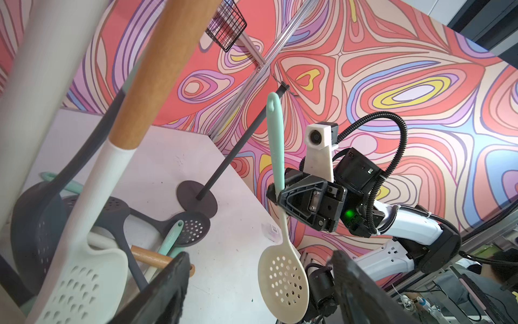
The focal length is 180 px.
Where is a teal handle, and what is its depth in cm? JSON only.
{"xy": [274, 109], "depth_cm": 18.9}
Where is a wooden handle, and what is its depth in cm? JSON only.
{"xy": [182, 24], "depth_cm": 8.2}
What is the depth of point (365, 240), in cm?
73.5
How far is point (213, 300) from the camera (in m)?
0.38
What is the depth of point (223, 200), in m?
0.66
